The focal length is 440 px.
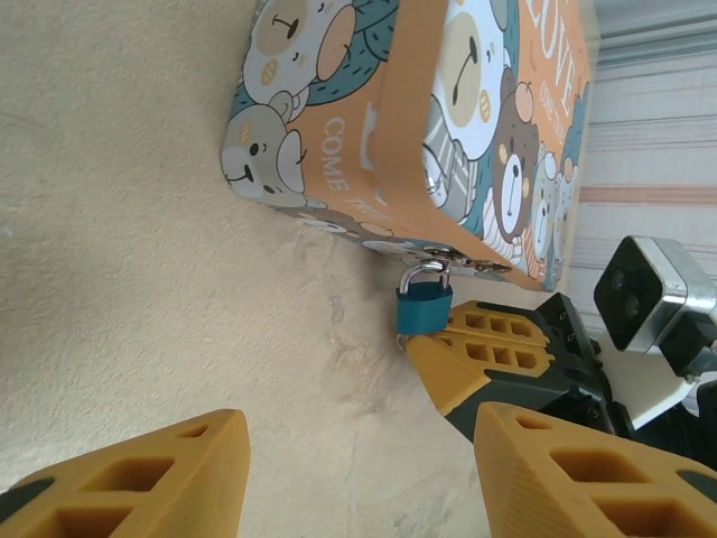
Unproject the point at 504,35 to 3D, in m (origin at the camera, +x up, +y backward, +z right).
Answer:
(0.067, -0.126, 0.044)

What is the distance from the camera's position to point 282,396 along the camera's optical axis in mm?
173

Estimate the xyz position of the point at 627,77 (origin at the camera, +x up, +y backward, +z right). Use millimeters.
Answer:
(303, -695, 441)

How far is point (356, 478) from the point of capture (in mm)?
225

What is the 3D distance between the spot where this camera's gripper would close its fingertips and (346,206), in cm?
6.0

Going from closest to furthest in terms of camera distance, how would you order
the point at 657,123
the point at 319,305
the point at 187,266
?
the point at 187,266 < the point at 319,305 < the point at 657,123

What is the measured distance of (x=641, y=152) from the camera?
26.60 inches

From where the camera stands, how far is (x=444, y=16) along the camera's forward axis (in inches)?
3.82

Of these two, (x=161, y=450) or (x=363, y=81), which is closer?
(x=161, y=450)

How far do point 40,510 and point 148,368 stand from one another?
7.1 centimetres

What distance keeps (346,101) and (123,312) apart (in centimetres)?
8.1

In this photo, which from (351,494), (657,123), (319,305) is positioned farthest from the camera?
(657,123)

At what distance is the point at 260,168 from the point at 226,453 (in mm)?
79

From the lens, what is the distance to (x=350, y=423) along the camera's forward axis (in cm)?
21.4

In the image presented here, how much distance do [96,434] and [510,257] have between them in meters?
0.138

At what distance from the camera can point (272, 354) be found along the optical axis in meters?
0.166

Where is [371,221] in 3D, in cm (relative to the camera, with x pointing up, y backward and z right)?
(1.4, -13.6, 0.5)

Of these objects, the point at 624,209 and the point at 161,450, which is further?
the point at 624,209

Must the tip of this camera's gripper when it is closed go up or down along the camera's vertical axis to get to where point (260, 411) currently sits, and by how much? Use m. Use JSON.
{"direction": "down", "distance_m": 0.020}

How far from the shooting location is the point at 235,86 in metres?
0.138

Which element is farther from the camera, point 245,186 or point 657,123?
point 657,123

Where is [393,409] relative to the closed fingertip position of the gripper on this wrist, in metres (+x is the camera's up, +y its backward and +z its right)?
(-0.048, -0.155, 0.022)

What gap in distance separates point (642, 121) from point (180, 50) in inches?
30.23

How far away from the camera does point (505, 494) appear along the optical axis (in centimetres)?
7.6

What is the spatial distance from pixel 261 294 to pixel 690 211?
715 millimetres

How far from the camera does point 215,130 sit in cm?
13.5

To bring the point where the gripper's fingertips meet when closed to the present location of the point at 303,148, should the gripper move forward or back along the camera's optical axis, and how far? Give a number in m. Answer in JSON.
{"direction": "forward", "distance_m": 0.021}
